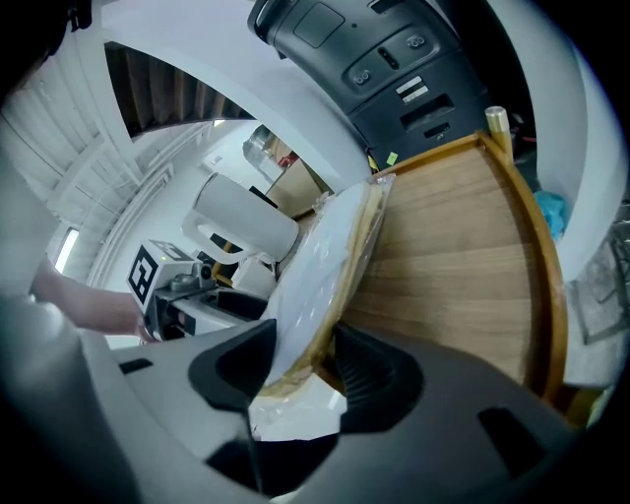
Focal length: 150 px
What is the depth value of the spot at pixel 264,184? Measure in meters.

3.194

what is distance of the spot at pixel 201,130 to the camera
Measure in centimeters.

202.8

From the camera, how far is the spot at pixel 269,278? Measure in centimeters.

32.3

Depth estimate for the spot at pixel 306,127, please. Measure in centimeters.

53.7

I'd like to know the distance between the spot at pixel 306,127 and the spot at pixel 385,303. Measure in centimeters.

72.1

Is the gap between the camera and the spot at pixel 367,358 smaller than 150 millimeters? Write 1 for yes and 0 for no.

1

